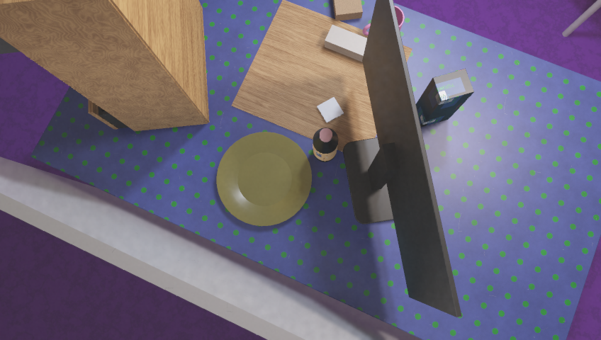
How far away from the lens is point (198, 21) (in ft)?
4.009

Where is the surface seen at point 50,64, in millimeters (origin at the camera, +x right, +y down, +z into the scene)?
(-450, -190, 817)

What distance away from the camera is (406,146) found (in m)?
0.827

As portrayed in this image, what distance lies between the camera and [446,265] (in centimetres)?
69.6

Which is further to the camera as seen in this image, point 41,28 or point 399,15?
point 399,15

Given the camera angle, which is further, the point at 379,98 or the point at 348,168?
the point at 348,168

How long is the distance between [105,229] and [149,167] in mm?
492

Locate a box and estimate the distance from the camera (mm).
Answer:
[444, 97], 1010 mm

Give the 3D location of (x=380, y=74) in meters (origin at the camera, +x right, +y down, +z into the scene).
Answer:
(0.168, -0.201, 0.957)

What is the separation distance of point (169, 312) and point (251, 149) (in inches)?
39.74

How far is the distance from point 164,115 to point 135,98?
0.131m

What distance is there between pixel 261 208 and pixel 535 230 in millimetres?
698

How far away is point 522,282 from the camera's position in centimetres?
112.5

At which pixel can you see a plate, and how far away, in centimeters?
[264,178], 119.5 centimeters

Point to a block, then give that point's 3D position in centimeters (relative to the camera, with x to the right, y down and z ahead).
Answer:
(346, 42), at (12.3, -34.2, 122.0)

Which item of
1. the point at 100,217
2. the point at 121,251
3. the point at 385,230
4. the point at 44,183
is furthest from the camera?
the point at 385,230

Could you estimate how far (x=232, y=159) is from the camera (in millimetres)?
1200

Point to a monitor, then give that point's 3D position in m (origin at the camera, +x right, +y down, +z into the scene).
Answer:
[400, 168], at (0.200, -0.002, 0.912)

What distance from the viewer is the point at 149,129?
4.044 ft

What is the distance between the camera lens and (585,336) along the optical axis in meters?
1.794

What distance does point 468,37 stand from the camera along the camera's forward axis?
1.255 metres
